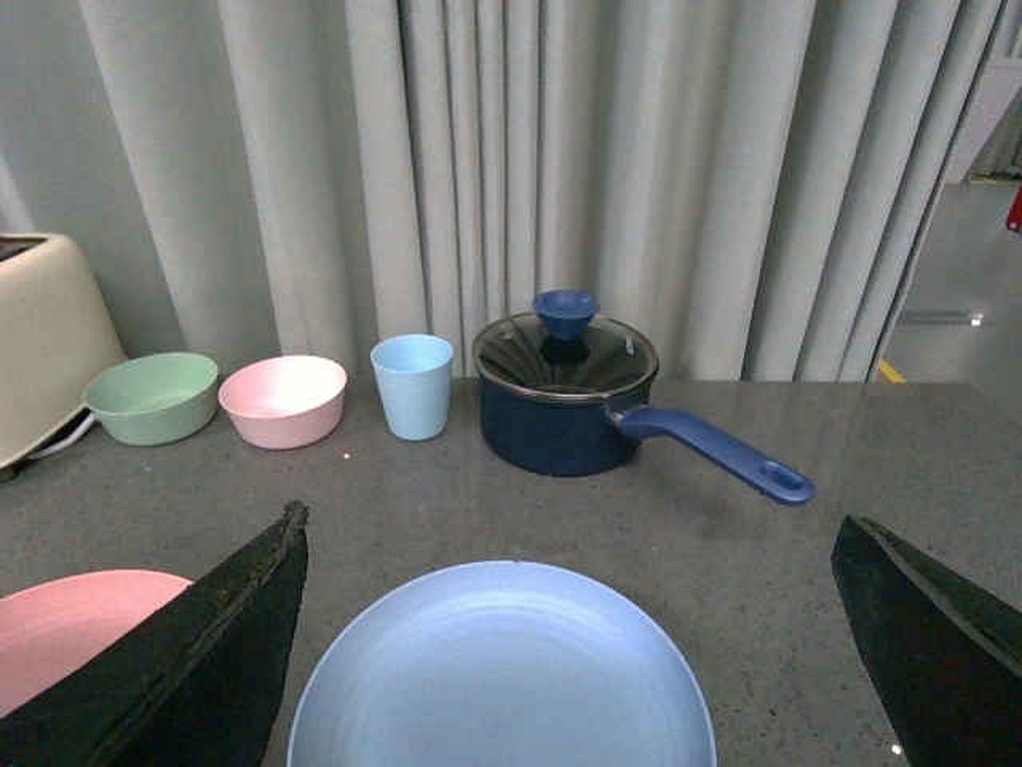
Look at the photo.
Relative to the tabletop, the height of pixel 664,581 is 0 mm.
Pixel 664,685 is 20 mm above the tabletop.
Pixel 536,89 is 309 mm above the tabletop.
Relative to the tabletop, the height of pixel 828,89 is 314 mm.
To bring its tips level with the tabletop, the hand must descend 278 mm.
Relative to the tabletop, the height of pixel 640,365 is 91 mm.
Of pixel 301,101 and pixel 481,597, pixel 481,597 is lower.
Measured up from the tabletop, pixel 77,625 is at 17 mm.
